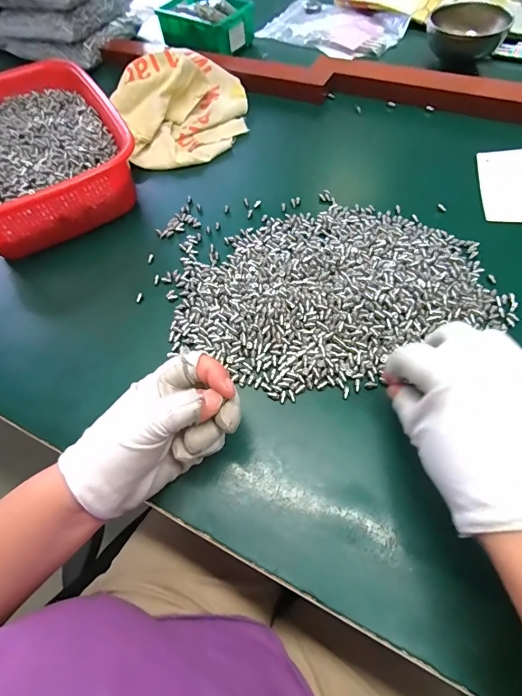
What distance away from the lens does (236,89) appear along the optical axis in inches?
20.60

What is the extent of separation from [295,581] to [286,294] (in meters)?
0.223

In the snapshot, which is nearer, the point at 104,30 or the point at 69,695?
the point at 69,695

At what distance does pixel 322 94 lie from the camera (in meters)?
0.520

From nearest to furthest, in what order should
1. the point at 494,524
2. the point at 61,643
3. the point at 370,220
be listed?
the point at 494,524, the point at 61,643, the point at 370,220

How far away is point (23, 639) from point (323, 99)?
65.0 centimetres

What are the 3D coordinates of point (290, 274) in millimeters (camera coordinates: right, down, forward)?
(28, -70, 347)

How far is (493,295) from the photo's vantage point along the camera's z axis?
329mm

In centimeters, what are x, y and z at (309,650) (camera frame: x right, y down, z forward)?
(5.1, 31.5, 37.9)

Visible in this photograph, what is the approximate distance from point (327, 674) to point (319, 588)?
22.1cm

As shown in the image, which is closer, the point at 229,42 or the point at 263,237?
the point at 263,237

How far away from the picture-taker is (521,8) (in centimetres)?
59.8

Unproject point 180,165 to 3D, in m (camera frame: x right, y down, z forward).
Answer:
(-0.103, -0.232, 0.463)

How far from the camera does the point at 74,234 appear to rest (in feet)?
1.339

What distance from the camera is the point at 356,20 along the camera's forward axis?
62.1cm

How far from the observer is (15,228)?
362mm

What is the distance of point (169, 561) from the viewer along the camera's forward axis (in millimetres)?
405

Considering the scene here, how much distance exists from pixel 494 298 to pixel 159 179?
401mm

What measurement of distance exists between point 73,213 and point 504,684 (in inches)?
19.66

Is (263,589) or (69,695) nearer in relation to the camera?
(69,695)

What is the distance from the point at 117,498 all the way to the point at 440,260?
1.093 ft

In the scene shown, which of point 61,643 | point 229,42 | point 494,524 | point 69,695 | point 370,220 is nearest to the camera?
point 494,524

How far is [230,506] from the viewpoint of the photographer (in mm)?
257
